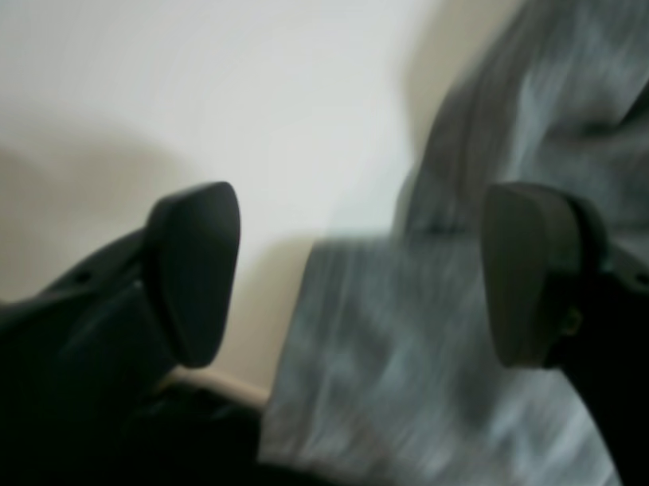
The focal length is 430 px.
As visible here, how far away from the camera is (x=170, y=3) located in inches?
9.18

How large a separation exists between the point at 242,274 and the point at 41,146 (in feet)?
0.402

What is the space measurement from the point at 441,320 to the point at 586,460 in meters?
0.090

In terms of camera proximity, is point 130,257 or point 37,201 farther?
point 37,201

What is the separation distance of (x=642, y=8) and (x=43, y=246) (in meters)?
0.300

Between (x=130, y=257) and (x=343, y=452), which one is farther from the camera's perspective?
(x=343, y=452)

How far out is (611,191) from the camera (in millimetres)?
198

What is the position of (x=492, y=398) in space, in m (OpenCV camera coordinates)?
(0.077, 0.071, 0.190)

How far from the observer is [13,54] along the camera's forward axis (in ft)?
0.786

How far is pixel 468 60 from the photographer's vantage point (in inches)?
8.47

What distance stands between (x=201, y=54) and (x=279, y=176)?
7.7 centimetres

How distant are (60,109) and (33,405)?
21.5 cm

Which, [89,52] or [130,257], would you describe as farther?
[89,52]

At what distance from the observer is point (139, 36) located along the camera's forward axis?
0.234 m

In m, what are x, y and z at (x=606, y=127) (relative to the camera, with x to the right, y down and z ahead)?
(0.137, -0.056, 0.195)

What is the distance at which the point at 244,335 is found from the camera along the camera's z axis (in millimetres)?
214

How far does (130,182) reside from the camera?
228 mm

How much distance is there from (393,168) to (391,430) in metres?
0.125

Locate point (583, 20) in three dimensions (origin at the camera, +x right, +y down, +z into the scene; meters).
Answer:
(0.115, -0.099, 0.178)

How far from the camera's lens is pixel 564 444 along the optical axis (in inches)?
7.22

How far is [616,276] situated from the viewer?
2.70 inches
